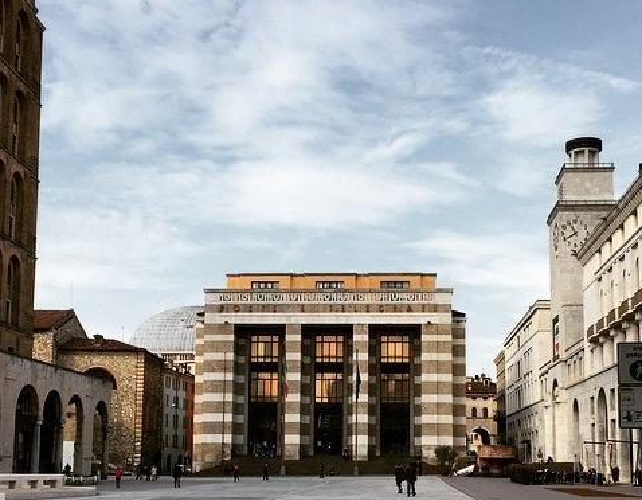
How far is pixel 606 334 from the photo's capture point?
74130 mm

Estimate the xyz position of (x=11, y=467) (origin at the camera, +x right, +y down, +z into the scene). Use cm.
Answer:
(-1716, 1203, 5673)

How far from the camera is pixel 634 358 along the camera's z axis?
583 inches

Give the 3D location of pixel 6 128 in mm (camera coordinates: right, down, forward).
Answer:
(-20459, -7893, 66710)

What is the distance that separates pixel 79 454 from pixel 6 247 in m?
14.8

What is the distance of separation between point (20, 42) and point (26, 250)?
46.6 ft

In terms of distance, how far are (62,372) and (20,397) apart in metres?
2.94

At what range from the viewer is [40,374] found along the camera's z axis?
61618 millimetres

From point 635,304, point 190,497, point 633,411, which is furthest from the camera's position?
point 635,304

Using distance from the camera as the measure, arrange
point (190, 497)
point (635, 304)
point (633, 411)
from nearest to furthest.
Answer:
point (633, 411) → point (190, 497) → point (635, 304)

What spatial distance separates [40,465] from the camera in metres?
70.7

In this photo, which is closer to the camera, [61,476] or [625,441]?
[61,476]

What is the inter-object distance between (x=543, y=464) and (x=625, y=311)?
657 inches

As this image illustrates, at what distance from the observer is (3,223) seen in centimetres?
6609

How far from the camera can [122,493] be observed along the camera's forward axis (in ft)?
168

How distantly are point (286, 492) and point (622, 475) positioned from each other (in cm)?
3096

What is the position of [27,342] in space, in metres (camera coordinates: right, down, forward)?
(-19.98, 6.27, 69.75)

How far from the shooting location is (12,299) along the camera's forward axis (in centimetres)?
6797

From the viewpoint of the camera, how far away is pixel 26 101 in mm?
70104

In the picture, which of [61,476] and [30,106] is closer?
[61,476]

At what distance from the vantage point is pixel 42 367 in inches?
2440

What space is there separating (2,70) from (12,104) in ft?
7.79
